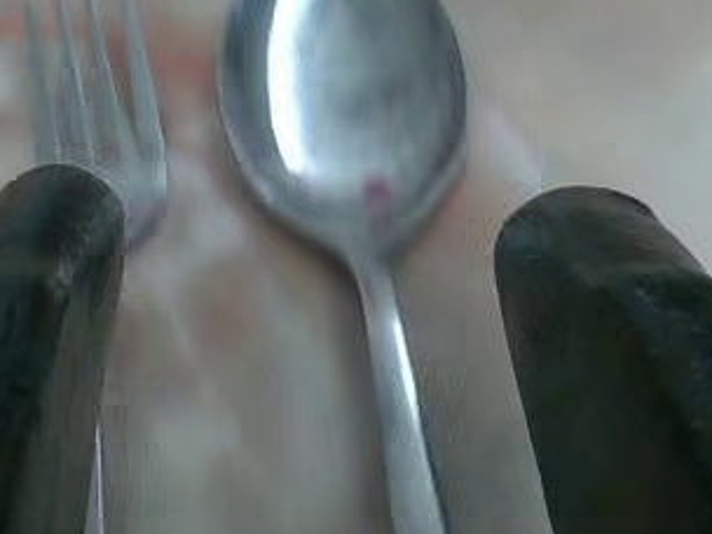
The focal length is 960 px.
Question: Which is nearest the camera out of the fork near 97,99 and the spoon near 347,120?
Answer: In the depth comparison of the fork near 97,99 and the spoon near 347,120, the closer one is the spoon.

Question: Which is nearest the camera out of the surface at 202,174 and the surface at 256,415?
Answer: In the depth comparison of the surface at 202,174 and the surface at 256,415, the closer one is the surface at 256,415.

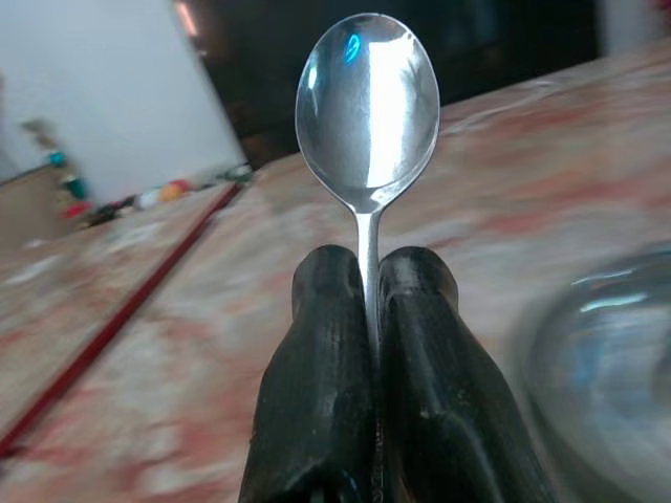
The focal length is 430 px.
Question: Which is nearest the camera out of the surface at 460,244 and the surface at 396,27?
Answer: In the depth comparison of the surface at 460,244 and the surface at 396,27, the closer one is the surface at 396,27.

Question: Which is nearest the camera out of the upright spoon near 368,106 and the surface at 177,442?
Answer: In the depth comparison of the upright spoon near 368,106 and the surface at 177,442, the closer one is the upright spoon near 368,106.

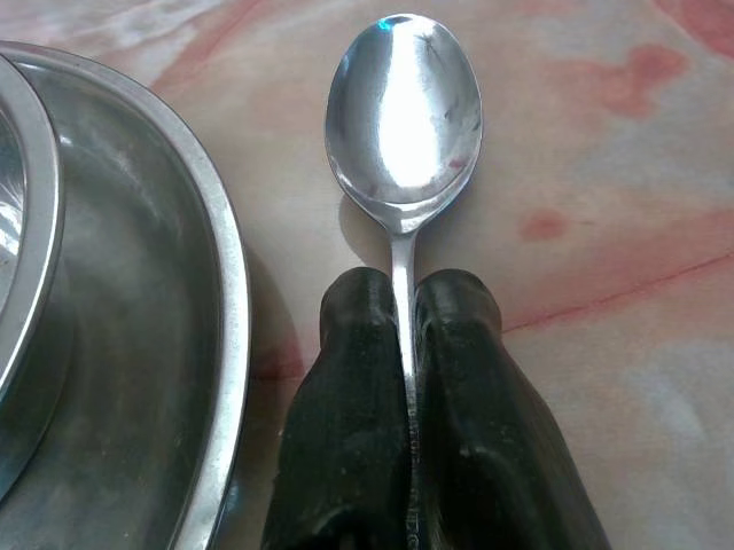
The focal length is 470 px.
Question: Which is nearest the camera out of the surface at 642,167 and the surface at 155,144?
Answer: In the depth comparison of the surface at 642,167 and the surface at 155,144, the closer one is the surface at 155,144.

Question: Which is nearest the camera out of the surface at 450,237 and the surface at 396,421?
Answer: In the depth comparison of the surface at 450,237 and the surface at 396,421, the closer one is the surface at 396,421.

